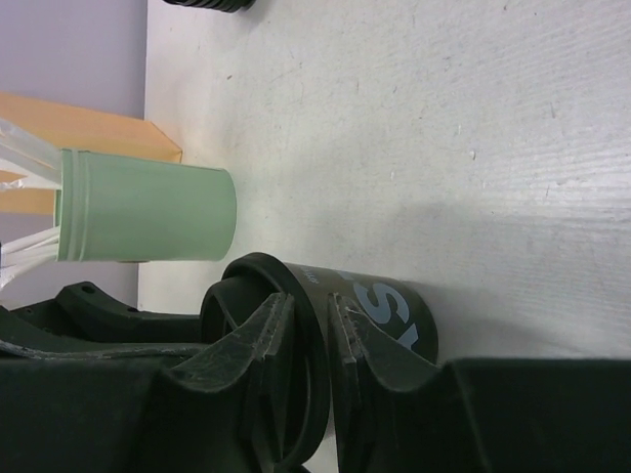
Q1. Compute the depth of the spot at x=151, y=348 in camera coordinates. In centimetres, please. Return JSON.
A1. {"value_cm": 17.7}

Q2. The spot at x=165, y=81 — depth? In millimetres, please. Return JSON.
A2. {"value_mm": 655}

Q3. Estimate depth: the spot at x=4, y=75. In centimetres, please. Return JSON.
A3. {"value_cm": 65.7}

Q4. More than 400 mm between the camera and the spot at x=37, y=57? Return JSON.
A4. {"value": true}

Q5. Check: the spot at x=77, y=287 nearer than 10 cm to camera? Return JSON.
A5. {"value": false}

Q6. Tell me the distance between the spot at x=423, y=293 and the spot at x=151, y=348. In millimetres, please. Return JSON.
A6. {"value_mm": 139}

